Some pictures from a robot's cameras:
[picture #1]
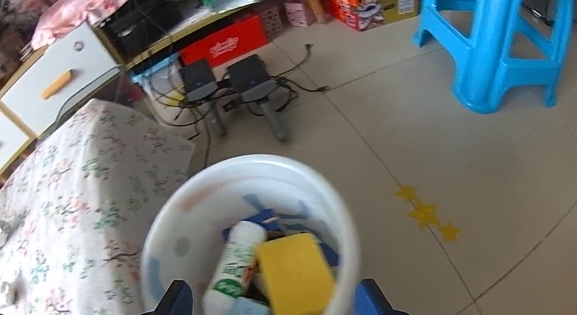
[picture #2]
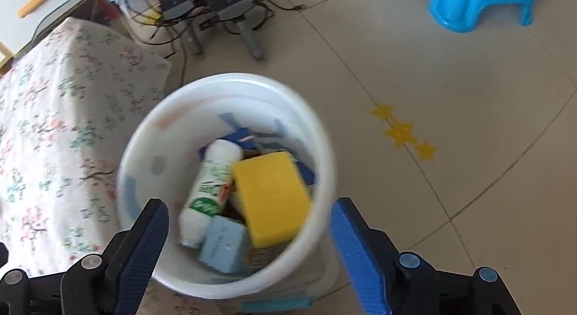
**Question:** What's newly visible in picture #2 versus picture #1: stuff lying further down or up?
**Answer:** down

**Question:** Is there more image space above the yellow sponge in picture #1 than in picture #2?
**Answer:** yes

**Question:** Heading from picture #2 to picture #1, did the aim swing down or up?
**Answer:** up

